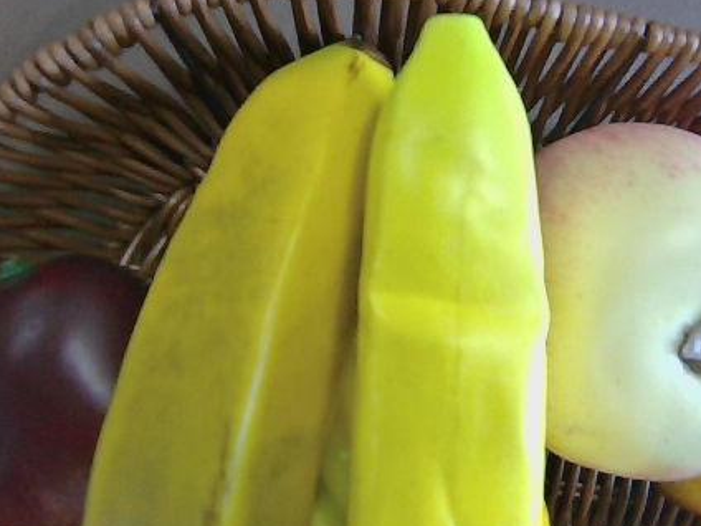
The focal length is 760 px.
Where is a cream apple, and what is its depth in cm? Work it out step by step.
Location: (686, 285)
Opposite edges: (677, 127), (690, 477)
Apparent span = √((690 − 677)² + (477 − 127)²) = 350 px
True span ≈ 7.5 cm
Depth = focal length × true span / apparent span = 760 × 7.5 / 350 = 16.3 cm
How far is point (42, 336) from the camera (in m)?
0.167
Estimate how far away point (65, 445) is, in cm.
16.3
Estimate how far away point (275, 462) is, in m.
0.130
